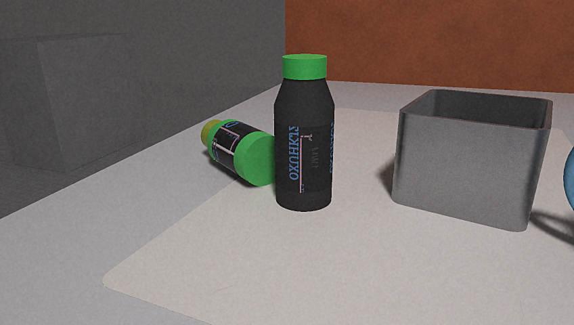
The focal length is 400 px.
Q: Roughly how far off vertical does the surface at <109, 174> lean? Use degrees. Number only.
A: 90
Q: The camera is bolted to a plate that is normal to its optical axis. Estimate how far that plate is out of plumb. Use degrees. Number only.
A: 21
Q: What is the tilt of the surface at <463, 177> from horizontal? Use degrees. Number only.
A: 90
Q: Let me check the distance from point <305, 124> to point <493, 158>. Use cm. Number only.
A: 12.0
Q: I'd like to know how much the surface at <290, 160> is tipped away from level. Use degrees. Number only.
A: 90
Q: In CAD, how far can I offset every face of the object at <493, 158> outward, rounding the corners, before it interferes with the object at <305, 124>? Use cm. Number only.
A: 4.6
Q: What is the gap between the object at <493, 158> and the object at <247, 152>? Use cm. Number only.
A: 8.8
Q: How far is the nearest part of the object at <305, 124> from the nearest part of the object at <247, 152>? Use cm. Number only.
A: 1.6
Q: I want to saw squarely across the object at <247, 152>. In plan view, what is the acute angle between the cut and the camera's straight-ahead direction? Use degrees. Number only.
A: 54
